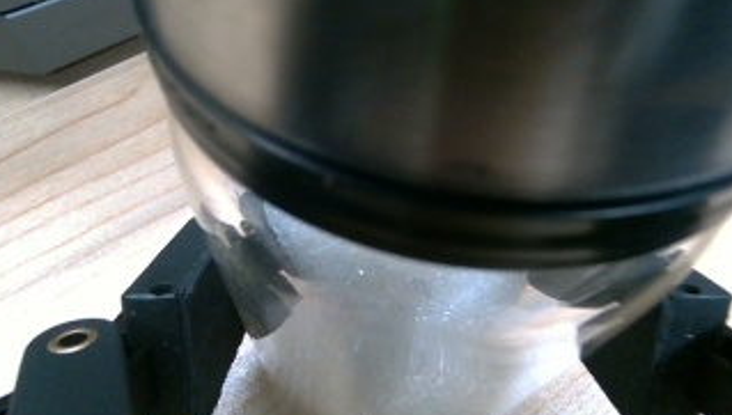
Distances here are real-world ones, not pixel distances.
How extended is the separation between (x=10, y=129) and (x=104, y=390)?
0.443ft

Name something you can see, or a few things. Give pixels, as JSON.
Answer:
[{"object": "jar", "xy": [402, 349]}]

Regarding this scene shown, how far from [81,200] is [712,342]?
0.487 ft

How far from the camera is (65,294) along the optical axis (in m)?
0.124

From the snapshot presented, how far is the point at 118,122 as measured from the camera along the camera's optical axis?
156mm

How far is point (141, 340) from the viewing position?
68 millimetres

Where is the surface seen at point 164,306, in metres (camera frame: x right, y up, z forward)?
(-0.028, -0.013, 0.067)

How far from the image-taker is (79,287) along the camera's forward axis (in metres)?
0.125

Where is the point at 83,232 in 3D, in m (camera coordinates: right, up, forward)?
(-0.078, -0.007, 0.134)

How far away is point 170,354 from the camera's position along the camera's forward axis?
68 millimetres

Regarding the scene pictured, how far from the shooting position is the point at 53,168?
0.474 ft

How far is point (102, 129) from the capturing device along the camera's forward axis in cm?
15.4

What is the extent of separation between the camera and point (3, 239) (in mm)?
131
